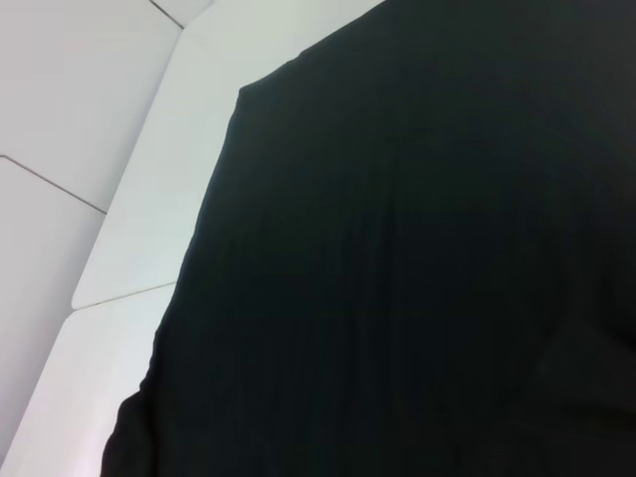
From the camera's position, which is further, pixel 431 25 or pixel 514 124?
pixel 431 25

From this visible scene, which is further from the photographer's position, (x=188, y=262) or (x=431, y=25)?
(x=188, y=262)

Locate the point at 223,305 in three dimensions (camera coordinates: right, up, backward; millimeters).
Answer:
(-100, -64, -593)

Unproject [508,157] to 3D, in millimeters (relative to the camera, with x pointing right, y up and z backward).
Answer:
(129, 58, -425)

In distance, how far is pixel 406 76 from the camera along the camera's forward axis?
55.8 cm

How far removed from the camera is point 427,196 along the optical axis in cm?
46.2

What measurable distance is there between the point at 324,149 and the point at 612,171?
0.29 meters

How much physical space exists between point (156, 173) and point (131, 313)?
25.5 cm

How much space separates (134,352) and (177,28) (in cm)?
70.4

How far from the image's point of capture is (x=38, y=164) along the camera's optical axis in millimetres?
932

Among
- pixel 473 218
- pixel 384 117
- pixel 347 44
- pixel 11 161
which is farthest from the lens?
pixel 11 161

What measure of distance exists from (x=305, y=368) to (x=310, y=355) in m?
0.01

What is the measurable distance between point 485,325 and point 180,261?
43.5 centimetres

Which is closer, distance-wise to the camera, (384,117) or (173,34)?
(384,117)

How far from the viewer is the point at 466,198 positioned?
1.422 feet

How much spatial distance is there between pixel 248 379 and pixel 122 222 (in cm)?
48.6

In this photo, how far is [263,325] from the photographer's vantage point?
529 millimetres

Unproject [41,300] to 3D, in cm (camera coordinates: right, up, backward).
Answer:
(-42.3, -9.0, -90.9)

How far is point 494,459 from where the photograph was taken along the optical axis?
0.33 metres

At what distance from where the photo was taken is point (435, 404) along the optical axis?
0.37 metres

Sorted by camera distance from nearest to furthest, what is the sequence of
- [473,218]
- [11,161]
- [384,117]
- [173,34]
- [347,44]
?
[473,218] → [384,117] → [347,44] → [11,161] → [173,34]

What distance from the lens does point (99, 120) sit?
40.02 inches

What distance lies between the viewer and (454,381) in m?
0.37
